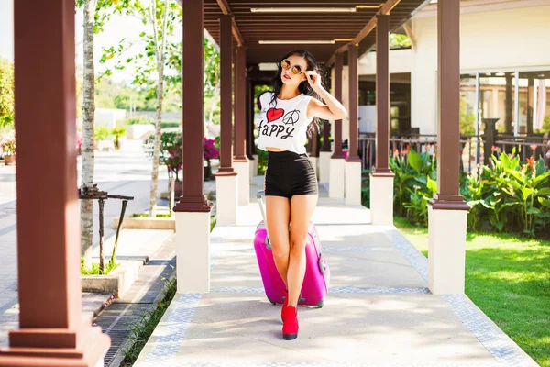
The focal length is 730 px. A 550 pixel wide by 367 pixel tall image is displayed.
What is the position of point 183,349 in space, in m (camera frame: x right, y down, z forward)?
(-0.56, 1.01, 4.43)

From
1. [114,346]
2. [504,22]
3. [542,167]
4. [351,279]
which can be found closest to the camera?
[114,346]

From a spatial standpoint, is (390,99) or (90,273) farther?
(390,99)

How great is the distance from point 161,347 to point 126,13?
7.82m

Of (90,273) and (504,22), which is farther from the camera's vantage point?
(504,22)

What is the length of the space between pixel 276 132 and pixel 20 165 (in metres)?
2.25

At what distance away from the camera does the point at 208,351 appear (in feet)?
14.3

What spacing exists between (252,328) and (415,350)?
1.11m

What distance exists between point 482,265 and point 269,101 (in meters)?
3.78

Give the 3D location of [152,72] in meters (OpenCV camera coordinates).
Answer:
(-2.17, -1.97, 12.85)

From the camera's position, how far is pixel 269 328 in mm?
4859

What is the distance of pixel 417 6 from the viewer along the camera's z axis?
373 inches

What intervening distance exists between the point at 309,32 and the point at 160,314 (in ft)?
23.9

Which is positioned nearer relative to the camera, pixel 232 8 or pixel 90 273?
pixel 90 273

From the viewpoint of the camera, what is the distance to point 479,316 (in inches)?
203

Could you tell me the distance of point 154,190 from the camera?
34.5 ft

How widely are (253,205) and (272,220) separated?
8033 mm

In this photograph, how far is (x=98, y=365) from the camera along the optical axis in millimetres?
2873

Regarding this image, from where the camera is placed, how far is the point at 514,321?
537cm

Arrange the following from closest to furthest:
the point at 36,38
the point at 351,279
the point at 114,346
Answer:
the point at 36,38
the point at 114,346
the point at 351,279

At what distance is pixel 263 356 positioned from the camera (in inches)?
168

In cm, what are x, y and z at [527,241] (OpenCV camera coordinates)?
(313, 72, 900)

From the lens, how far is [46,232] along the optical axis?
2619 mm
